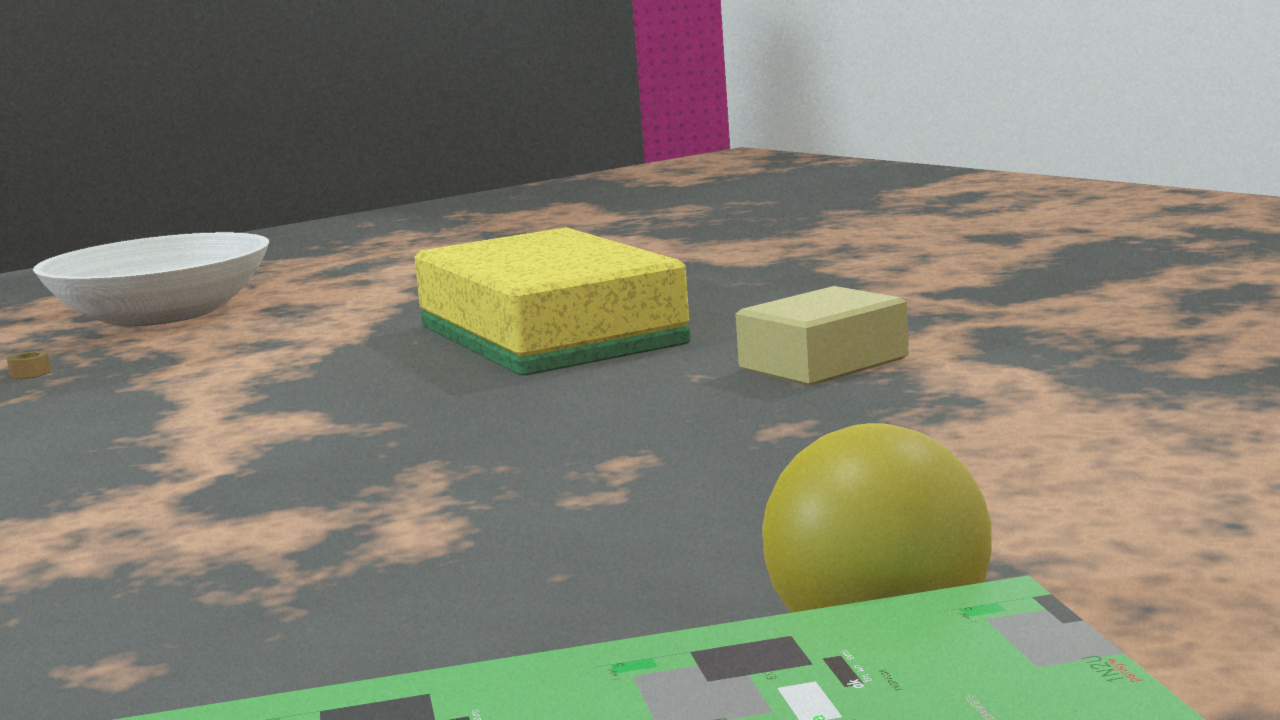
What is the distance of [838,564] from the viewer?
0.983 ft

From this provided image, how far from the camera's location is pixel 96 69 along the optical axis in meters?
0.962

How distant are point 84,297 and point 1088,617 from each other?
1.461 ft

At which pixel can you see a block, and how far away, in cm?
(822, 334), 50.3 cm

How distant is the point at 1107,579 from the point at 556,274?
25.4 centimetres

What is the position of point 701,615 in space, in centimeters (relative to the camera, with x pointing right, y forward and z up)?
(1.3, 34.4, -5.2)

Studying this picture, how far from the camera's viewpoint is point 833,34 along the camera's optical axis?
0.969m

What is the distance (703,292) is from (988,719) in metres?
0.409

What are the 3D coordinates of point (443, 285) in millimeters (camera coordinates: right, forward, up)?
(-69, 595, 26)

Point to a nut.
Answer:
(28, 364)

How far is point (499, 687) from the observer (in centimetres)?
27.0

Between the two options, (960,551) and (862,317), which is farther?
(862,317)

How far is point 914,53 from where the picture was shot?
3.013 feet

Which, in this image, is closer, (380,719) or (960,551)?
(380,719)

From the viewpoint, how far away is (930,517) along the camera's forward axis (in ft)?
0.982

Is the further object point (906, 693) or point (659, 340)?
point (659, 340)

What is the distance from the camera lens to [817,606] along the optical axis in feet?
1.001

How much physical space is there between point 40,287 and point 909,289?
0.400 m

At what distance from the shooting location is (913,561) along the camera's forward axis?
0.298 m
